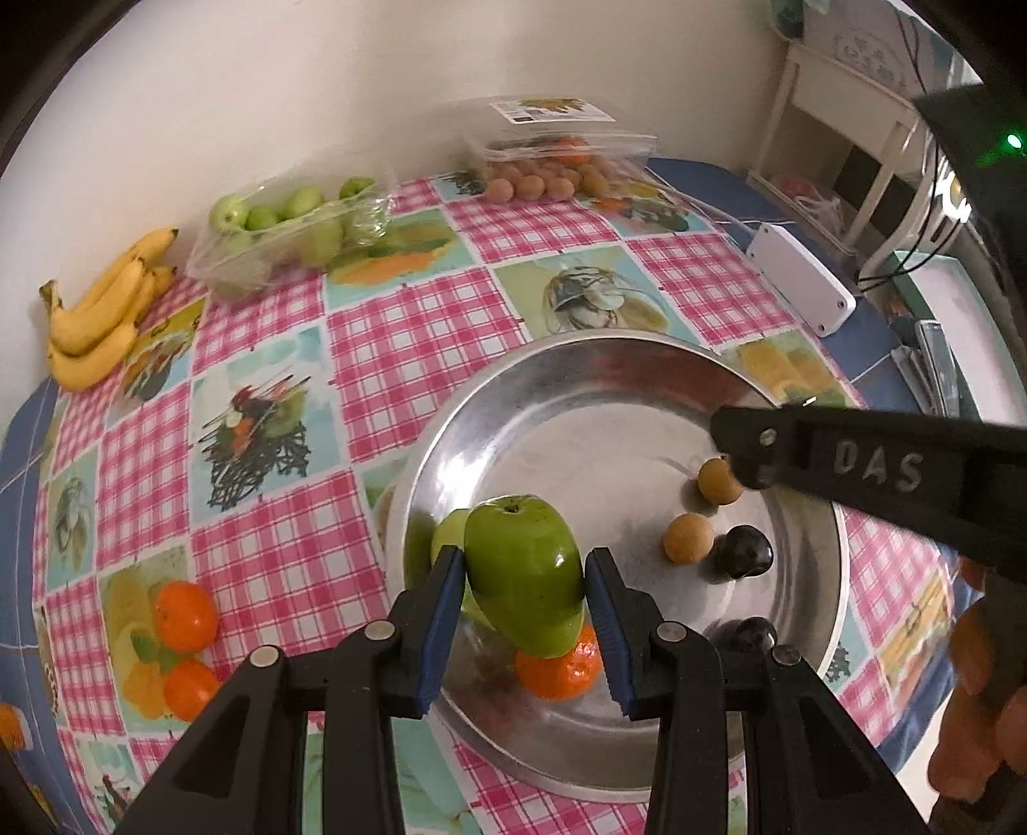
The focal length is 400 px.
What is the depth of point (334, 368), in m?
0.228
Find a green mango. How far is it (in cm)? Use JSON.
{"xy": [526, 578], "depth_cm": 10.5}
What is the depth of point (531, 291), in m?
0.261
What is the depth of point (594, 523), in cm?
19.3
